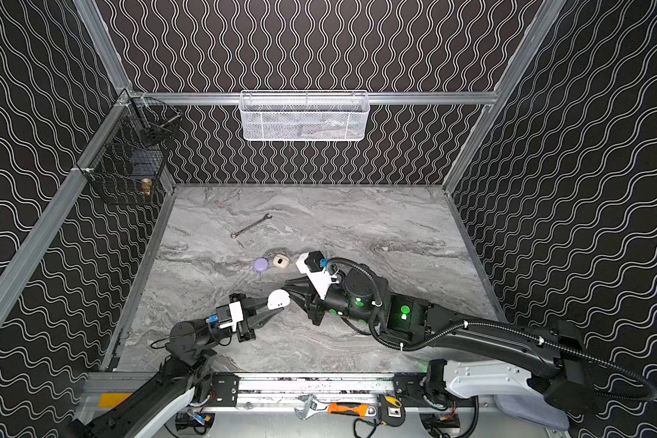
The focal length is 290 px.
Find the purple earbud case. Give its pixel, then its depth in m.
(261, 264), 0.980 m
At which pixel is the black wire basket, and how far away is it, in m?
(131, 162), 0.927 m
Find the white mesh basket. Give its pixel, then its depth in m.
(311, 115), 1.036 m
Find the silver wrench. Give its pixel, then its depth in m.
(232, 235), 1.069 m
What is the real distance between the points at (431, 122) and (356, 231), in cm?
47.1
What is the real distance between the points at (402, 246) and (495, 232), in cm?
29.6
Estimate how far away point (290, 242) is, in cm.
105.9
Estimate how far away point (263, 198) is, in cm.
119.1
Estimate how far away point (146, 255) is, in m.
1.076
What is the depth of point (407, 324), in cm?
50.7
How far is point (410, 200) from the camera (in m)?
1.189
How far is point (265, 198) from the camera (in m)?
1.191
